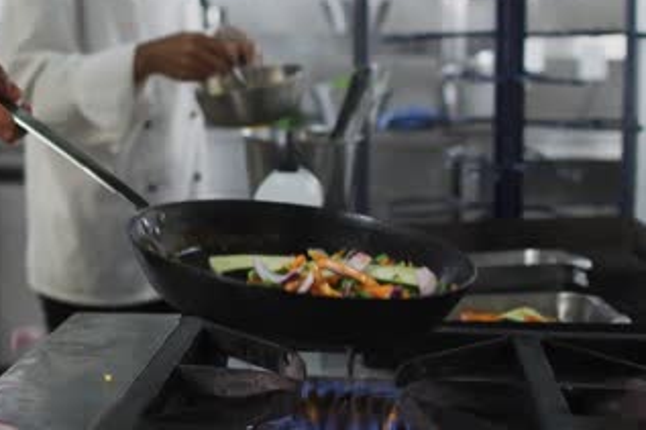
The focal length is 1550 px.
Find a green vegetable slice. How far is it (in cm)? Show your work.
Position in the image: (247, 261)
Endpoints: (210, 263), (292, 259)
Apparent size = √((292 − 210)² + (263 − 259)²) = 82 px
Actual size ≈ 8.3 cm
Depth = focal length × actual size ÷ apparent size = 1550 × 8.3 ÷ 82 = 156.9 cm
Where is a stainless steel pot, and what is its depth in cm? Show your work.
Position in the image: (308, 155)
Endpoints: (245, 141), (353, 174)
Apparent size = √((353 − 245)² + (174 − 141)²) = 113 px
Actual size ≈ 14.3 cm
Depth = focal length × actual size ÷ apparent size = 1550 × 14.3 ÷ 113 = 196.2 cm
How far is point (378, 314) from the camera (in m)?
1.36
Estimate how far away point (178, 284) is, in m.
1.42
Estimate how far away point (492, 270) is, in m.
1.85
